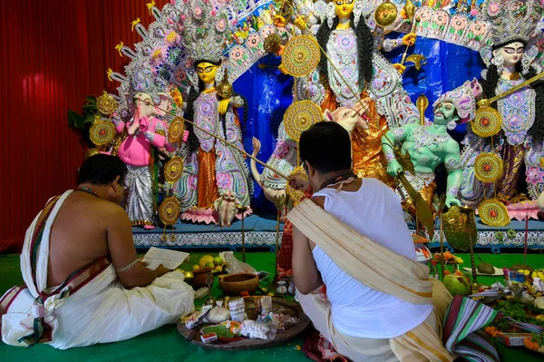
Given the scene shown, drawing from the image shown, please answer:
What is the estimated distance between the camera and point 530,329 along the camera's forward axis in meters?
2.11

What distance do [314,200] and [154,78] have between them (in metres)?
4.79

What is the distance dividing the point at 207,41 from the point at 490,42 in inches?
147

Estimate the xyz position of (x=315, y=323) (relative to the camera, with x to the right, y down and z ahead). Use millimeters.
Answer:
(217, 702, 1911)

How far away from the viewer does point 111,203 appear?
223cm

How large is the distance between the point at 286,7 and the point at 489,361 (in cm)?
518

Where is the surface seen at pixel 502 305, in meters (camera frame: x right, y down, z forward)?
(1.43, 0.77, 2.39)

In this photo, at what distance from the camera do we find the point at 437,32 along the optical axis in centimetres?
525

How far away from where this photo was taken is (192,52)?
5473 mm

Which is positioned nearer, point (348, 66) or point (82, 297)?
point (82, 297)

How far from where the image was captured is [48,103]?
567 cm

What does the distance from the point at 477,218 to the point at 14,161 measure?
5955mm

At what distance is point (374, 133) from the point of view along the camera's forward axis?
5164 mm

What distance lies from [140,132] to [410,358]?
4.69 metres

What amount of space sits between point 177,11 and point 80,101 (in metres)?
2.26

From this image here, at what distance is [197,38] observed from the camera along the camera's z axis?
5.40m

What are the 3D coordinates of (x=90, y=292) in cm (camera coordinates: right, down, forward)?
(-100, 62, 214)

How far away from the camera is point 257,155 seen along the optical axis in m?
5.82

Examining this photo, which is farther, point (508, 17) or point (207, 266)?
point (508, 17)

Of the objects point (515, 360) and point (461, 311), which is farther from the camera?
point (515, 360)

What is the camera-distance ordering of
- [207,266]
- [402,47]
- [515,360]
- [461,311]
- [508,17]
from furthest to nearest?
[402,47]
[508,17]
[207,266]
[515,360]
[461,311]

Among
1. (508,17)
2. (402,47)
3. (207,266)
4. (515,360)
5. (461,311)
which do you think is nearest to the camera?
(461,311)

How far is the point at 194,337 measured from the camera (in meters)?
2.15
